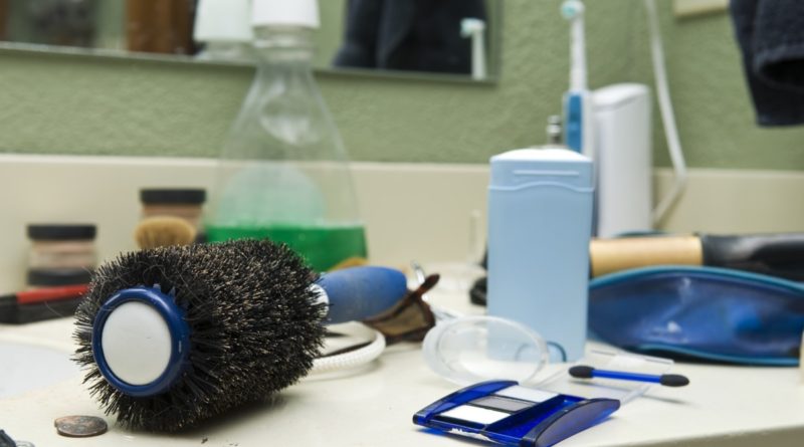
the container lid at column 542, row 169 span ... 5.8 cm
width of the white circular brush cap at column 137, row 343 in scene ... 3.8 cm
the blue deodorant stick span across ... 5.7 cm
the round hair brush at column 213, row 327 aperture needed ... 7.7 cm
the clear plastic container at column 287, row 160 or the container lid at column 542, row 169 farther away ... the clear plastic container
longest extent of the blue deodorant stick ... 12.2 cm
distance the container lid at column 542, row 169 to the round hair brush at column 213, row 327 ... 24.2 cm
